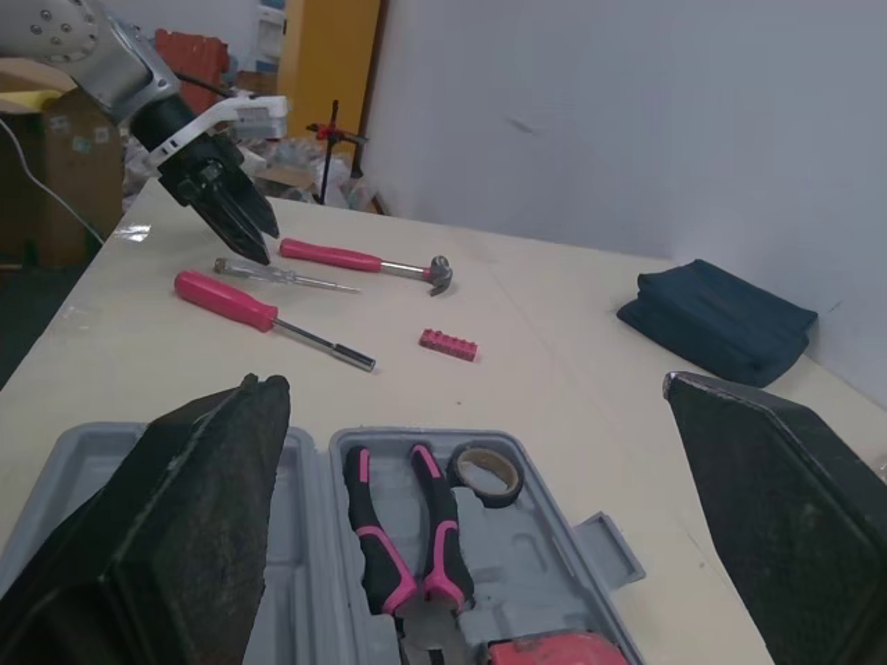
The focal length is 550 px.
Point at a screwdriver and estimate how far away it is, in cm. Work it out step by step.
Location: (196, 287)
Endpoints: (175, 279), (373, 365)
Apparent span = √((373 − 175)² + (365 − 279)²) = 216 px
Actual span ≈ 16.8 cm
Distance from the camera = focal length × actual span / apparent span = 550 × 16.8 / 216 = 42.8 cm
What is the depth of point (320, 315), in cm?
45.4
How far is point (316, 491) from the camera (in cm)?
26.6
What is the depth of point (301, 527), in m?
0.252
